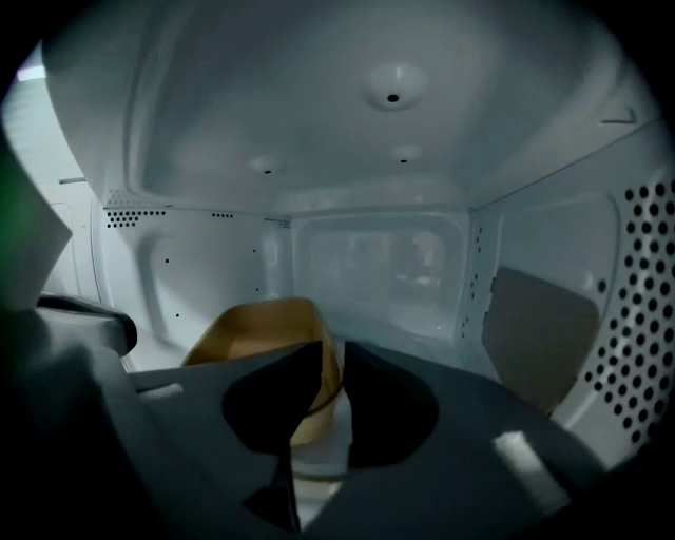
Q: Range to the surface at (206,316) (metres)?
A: Approximately 0.171 m
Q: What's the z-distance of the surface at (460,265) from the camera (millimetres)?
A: Approximately 187 mm
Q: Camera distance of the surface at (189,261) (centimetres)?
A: Approximately 15.2 cm
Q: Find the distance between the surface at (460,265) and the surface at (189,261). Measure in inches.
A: Approximately 13.7 in
